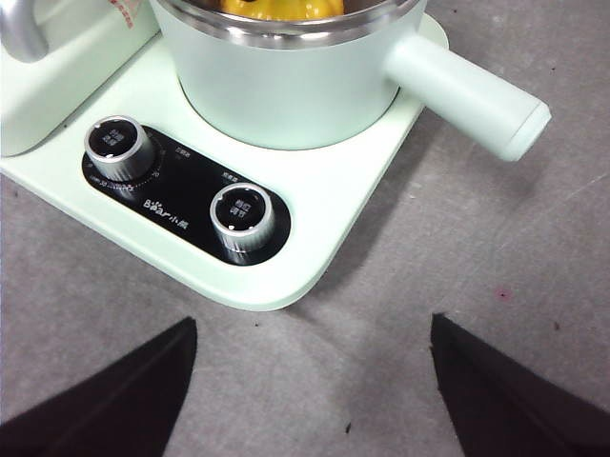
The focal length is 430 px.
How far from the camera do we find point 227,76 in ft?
0.724

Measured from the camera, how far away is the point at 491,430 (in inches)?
3.50

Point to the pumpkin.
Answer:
(277,9)

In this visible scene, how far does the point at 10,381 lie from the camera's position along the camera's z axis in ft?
0.850

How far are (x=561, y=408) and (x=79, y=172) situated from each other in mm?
265

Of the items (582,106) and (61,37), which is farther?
(582,106)

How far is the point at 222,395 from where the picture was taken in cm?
25.8

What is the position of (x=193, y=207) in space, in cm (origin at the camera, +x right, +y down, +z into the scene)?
(-6.9, -1.2, 24.9)

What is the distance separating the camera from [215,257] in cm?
23.6

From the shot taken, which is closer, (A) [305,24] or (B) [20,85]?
(A) [305,24]

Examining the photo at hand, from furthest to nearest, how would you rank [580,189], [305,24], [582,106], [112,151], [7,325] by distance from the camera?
[582,106], [580,189], [7,325], [112,151], [305,24]

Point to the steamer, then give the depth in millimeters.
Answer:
(277,90), 221 millimeters

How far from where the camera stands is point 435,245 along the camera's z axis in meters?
0.304

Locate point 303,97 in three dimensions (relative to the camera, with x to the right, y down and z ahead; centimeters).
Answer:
(-0.5, -6.8, 22.6)

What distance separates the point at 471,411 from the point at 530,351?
0.207 metres

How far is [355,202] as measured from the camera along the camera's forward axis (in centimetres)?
25.3

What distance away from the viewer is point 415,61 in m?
0.219

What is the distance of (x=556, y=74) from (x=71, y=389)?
1.390 feet

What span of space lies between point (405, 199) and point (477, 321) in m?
0.099
